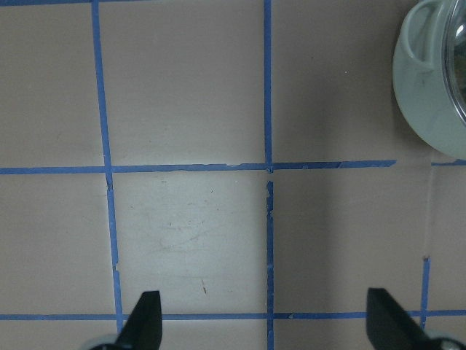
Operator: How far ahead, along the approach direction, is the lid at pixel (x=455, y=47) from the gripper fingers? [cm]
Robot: Approx. 22.2 cm.
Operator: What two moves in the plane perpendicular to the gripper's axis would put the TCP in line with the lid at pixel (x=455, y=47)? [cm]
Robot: 22.2 cm right and 17.1 cm up.
